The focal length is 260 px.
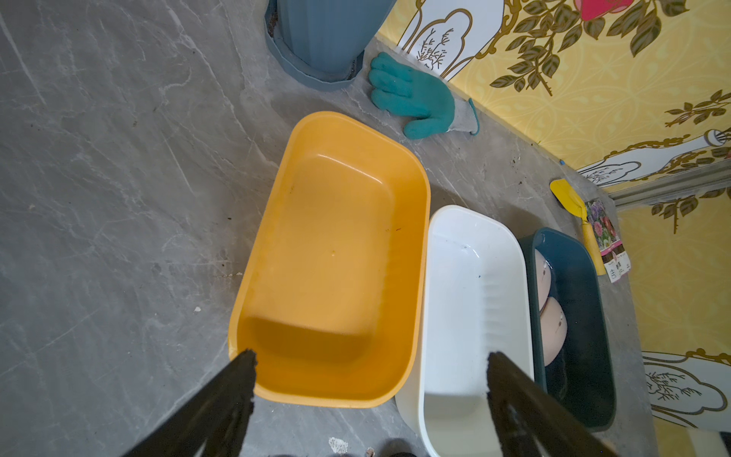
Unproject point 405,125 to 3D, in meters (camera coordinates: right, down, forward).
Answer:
(0.057, -0.136, 0.385)

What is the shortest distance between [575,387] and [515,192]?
30.4 cm

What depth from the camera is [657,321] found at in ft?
1.866

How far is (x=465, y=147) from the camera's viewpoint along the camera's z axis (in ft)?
1.474

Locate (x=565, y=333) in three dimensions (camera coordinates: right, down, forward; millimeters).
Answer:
(314, 166, 405)

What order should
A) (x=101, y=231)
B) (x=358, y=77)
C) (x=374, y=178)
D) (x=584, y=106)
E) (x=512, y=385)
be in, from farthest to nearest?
1. (x=584, y=106)
2. (x=358, y=77)
3. (x=374, y=178)
4. (x=101, y=231)
5. (x=512, y=385)

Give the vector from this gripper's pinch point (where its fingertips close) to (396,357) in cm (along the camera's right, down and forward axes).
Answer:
(2.8, 7.1, 14.9)

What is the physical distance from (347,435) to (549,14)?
0.586m

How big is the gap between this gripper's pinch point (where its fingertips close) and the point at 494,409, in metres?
0.046

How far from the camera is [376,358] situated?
0.865 ft

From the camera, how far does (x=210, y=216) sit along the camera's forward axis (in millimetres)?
248

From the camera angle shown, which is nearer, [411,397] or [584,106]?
[411,397]

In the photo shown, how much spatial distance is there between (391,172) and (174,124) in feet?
0.771

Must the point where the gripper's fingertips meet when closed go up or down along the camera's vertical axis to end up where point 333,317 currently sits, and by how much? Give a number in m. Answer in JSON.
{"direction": "down", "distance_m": 0.046}

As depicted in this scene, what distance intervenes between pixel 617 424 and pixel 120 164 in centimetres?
79.8

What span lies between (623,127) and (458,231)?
474 mm

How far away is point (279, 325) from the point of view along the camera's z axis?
0.250 m

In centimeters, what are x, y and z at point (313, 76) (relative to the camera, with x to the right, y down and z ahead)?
(-7.0, -17.6, 33.0)

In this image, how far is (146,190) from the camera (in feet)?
0.756

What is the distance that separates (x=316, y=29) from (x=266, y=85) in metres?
0.084

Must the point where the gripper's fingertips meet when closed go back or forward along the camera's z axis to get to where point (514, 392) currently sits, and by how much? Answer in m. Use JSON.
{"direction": "back", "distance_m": 0.021}

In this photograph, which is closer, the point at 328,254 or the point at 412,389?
the point at 412,389

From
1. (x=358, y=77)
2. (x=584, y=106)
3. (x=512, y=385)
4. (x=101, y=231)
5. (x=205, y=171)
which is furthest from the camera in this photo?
(x=584, y=106)

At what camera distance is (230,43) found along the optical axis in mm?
300

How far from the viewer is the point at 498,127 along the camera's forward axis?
0.511 m

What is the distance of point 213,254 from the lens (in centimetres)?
24.1
